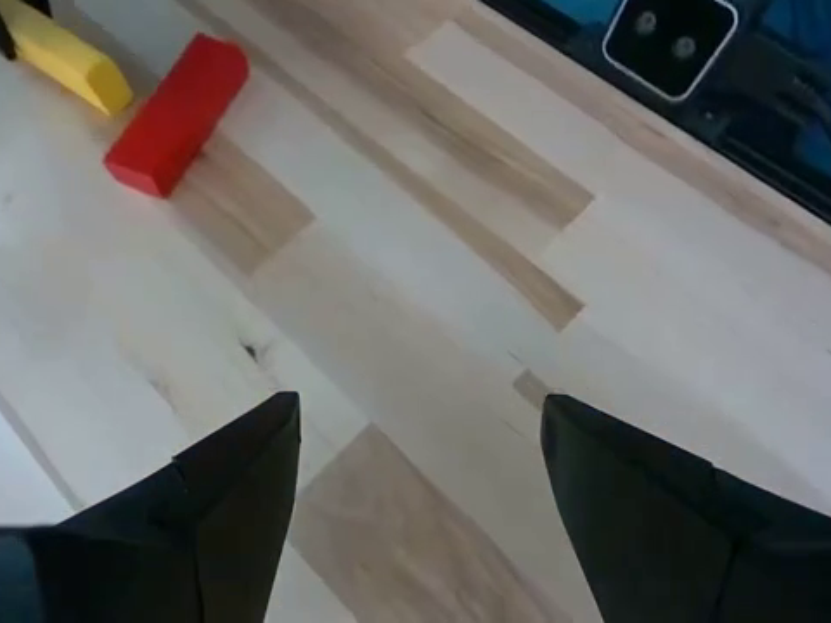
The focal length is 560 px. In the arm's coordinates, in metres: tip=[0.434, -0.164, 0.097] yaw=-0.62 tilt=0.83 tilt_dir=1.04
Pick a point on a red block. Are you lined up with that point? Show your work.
Red block: at (177, 111)
Spot straight below the gripper: (426, 494)
Offset right in the image ≈ -0.096 m
Offset up in the image ≈ 0.148 m
Image right, in the arm's axes = (cos(yaw), sin(yaw)) = (cos(-0.62), sin(-0.62)) = (0.814, -0.581)
Image up, in the arm's axes = (-sin(yaw), cos(yaw)) = (0.581, 0.814)
Move = offset right · image right + offset up · image up = -0.096 · (0.814, -0.581) + 0.148 · (0.581, 0.814) = (0.008, 0.176) m
Goal = tip + move = (0.434, -0.164) + (0.008, 0.176) = (0.442, 0.012) m
Distance to move = √(0.008² + 0.176²) = 0.176 m
Lined up (within 0.02 m)? 0.176 ≥ 0.02, so no
